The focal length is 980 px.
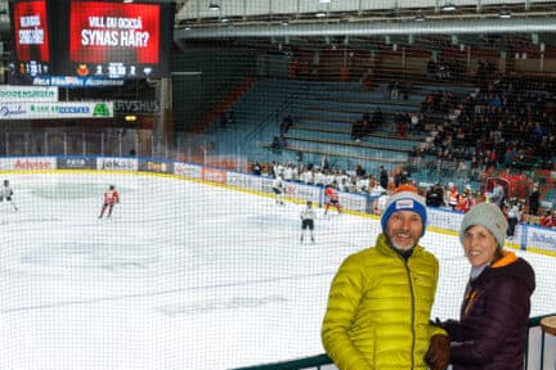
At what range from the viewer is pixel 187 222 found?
70.5 feet

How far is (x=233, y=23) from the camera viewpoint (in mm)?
20593

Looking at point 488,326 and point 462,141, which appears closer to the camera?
point 488,326

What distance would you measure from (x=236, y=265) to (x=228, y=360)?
5.95 m

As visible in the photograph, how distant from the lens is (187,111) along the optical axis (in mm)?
25476

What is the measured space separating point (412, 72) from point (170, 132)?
7.84 metres

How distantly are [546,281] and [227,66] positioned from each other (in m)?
11.5

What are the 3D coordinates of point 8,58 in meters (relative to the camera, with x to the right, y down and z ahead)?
(-7.89, -3.70, 30.26)

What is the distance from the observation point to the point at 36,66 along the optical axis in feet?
54.6

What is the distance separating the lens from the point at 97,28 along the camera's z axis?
14.6 metres

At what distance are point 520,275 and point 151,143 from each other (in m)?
26.5

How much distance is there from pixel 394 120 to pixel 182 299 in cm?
954

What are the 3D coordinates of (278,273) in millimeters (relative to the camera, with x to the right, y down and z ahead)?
(19, 1432, 15877)

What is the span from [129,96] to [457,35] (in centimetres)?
1357

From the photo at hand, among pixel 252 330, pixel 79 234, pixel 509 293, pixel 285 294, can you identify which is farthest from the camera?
pixel 79 234

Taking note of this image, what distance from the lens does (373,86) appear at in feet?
72.1

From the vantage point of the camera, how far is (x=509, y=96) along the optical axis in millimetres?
20991

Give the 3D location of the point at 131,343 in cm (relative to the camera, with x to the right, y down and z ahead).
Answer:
(-166, 183, 1135)

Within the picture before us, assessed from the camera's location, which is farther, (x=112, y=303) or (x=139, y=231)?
(x=139, y=231)

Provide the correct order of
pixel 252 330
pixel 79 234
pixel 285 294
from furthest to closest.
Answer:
1. pixel 79 234
2. pixel 285 294
3. pixel 252 330

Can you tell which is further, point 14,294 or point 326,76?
point 326,76

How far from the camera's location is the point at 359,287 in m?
3.02

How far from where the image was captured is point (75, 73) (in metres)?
14.5
